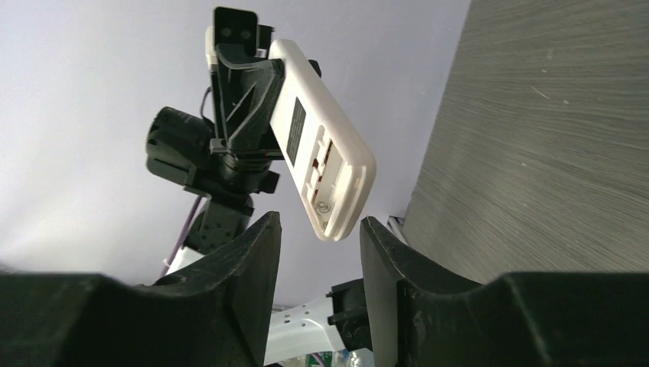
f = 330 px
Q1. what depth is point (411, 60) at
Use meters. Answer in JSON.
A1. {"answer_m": 0.648}

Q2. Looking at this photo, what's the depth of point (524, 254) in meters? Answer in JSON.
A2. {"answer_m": 0.334}

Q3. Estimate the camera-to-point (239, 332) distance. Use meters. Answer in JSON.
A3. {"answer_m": 0.085}

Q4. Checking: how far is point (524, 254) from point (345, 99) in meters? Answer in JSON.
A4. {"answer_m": 0.440}

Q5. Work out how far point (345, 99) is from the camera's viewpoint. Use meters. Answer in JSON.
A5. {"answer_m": 0.664}

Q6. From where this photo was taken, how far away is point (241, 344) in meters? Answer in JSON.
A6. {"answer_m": 0.088}

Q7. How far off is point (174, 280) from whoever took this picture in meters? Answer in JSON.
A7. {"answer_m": 0.074}

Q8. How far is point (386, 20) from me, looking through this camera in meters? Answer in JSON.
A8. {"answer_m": 0.623}

